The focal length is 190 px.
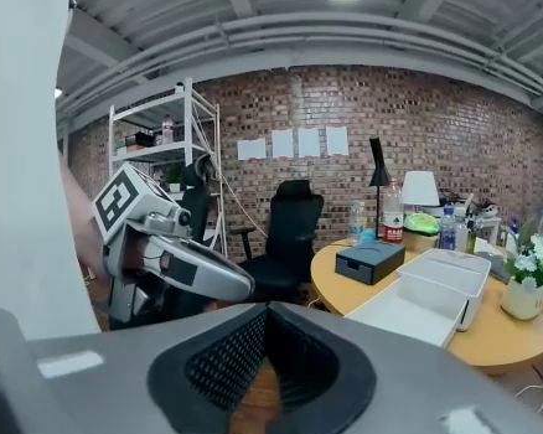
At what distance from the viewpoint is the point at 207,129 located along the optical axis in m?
1.764

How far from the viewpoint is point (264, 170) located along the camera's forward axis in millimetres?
1808

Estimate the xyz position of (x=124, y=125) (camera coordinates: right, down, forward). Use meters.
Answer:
(-1.864, -1.157, 1.857)

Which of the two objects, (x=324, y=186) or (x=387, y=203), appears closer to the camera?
(x=387, y=203)

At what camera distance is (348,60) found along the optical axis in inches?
57.44

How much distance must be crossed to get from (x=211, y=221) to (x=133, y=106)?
6.070ft

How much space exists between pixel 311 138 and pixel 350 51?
103.2cm

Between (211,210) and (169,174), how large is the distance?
0.559 m

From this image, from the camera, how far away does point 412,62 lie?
4.320ft

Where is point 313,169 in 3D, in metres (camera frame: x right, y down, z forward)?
(0.402, -0.461, 1.753)

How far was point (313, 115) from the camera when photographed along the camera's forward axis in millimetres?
1652

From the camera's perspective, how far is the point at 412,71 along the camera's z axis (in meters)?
1.353

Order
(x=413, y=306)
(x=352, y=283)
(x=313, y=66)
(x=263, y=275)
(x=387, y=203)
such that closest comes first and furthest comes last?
1. (x=413, y=306)
2. (x=352, y=283)
3. (x=387, y=203)
4. (x=263, y=275)
5. (x=313, y=66)

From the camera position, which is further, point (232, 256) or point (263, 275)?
point (232, 256)

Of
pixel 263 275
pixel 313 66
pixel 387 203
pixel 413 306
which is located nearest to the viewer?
pixel 413 306

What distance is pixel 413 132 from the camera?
1485 mm

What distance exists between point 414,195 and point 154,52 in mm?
2483

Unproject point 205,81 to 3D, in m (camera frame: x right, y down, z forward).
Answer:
(-0.716, -1.479, 1.697)

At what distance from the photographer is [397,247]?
1.953 feet

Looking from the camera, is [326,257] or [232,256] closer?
[326,257]

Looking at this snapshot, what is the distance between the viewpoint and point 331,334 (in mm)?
72

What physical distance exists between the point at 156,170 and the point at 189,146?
877 millimetres

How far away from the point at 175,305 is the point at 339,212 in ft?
5.870
